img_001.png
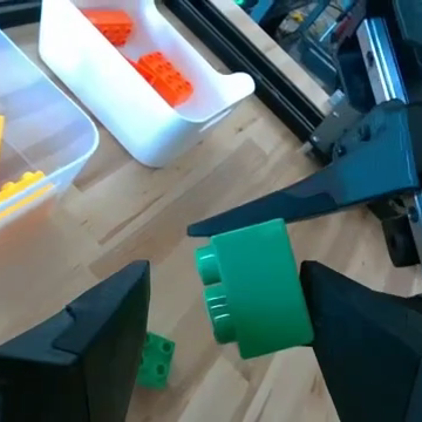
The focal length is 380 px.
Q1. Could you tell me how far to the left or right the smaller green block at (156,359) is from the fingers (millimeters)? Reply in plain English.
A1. Probably 39 millimetres left.

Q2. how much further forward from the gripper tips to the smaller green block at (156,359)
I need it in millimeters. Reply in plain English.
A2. The smaller green block at (156,359) is 120 millimetres ahead.

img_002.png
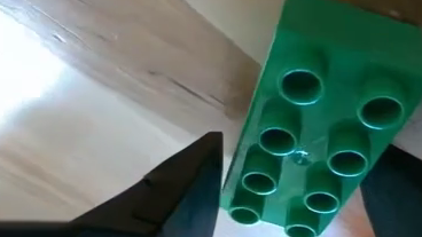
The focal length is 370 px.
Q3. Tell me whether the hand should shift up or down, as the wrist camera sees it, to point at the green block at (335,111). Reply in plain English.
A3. It's up.

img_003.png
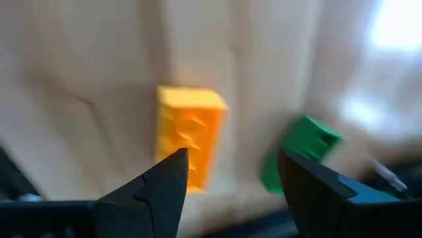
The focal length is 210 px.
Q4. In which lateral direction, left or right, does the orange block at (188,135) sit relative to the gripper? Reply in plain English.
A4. Left, as far as I can tell.

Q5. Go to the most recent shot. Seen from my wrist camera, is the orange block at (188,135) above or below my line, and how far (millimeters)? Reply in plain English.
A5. 5 millimetres up.

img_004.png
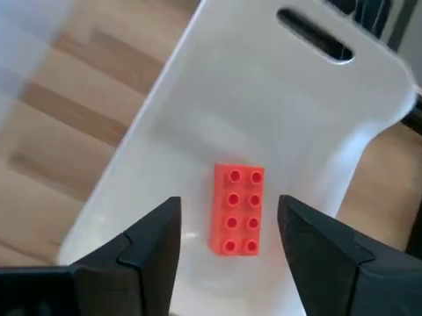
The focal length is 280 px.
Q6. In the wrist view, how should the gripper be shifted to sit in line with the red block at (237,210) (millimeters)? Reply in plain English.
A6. Just 12 millimetres right and 48 millimetres down.

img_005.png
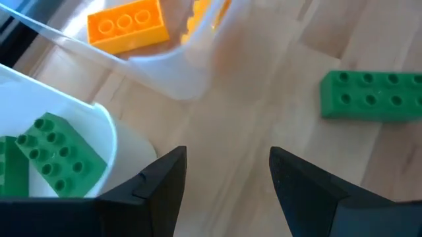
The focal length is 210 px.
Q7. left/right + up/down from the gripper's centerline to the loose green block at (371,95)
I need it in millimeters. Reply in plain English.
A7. I'd say 100 millimetres right and 21 millimetres up.

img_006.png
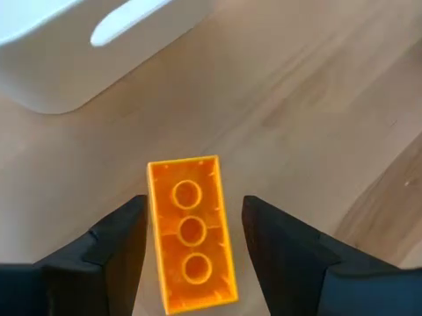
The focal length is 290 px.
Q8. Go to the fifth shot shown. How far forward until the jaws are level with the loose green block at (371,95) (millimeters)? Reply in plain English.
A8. About 48 millimetres.

